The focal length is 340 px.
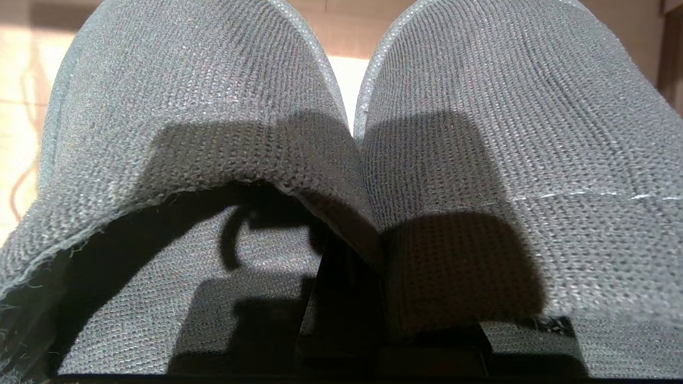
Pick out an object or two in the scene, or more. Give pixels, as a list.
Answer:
- slippers (480, 133)

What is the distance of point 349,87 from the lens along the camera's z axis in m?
0.538

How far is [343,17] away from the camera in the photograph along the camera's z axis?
21.42 inches

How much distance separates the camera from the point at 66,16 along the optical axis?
0.541 meters

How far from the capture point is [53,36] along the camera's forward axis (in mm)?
542

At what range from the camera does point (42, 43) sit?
1.778 feet

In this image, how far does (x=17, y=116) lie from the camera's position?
0.543 m
